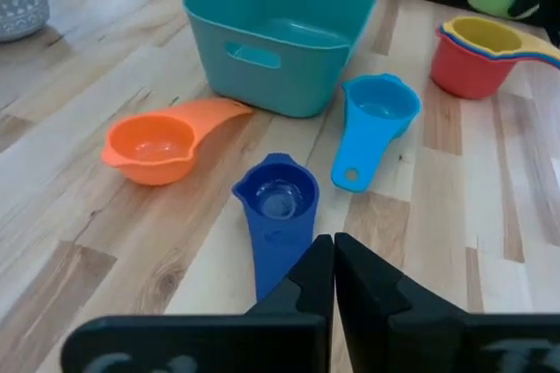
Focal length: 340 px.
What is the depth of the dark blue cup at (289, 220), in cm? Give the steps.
Actual size ~ 4.4 cm
Opposite edges: (249, 230), (314, 215)
Apparent size = sqrt((314 - 249)**2 + (230 - 215)**2) = 67 px
Depth = focal length * actual size / apparent size = 340 * 4.4 / 67 = 22.3 cm
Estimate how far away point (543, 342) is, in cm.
3.5
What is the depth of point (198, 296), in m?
0.201
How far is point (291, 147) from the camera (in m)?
0.291
